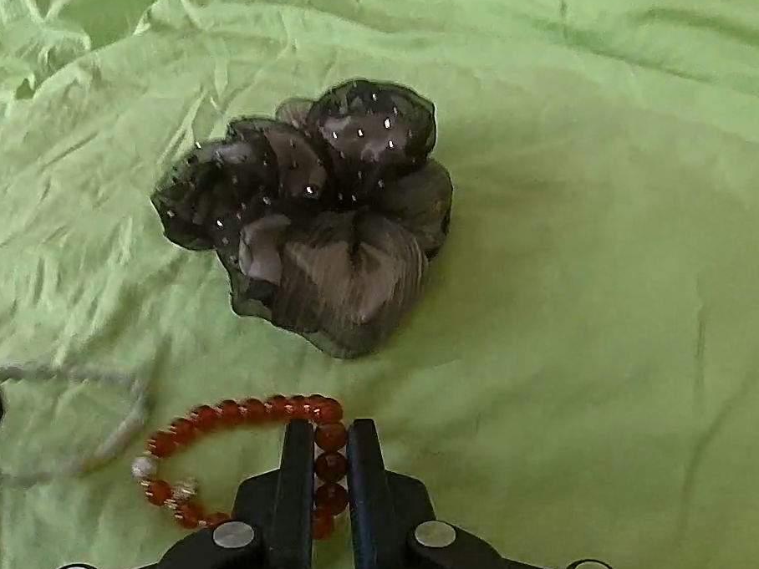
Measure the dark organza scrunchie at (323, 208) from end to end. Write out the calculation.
Real size ≈ 8.3 cm
Endpoints: (231, 295), (433, 112)
Apparent size = sqrt((433 - 231)^2 + (295 - 112)^2) = 273 px
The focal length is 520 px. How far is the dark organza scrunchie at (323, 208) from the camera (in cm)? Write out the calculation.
Depth = focal length * real size / apparent size = 520 * 8.3 / 273 = 15.8 cm
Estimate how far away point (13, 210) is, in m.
0.253
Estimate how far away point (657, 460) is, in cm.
10.6
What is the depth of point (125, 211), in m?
0.224
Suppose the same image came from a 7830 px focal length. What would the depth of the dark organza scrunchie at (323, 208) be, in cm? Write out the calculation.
Depth = focal length * real size / apparent size = 7830 * 8.3 / 273 = 238.1 cm
